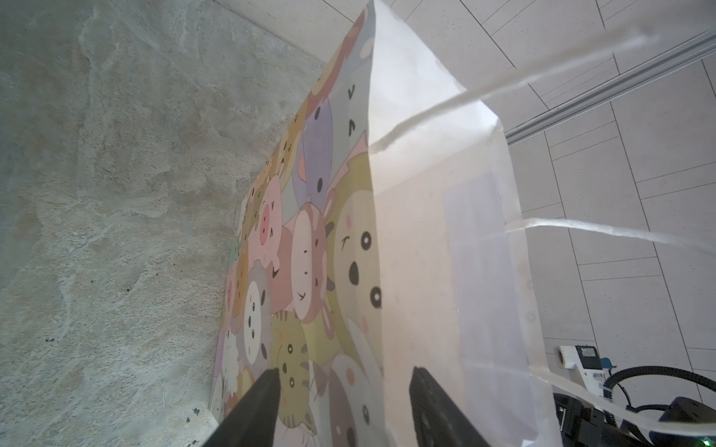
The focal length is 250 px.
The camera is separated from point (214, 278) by 291 millimetres.
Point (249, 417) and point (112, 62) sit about 385 millimetres from each other.
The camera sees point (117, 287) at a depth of 240 millimetres.
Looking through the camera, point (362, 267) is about 85 millimetres away.
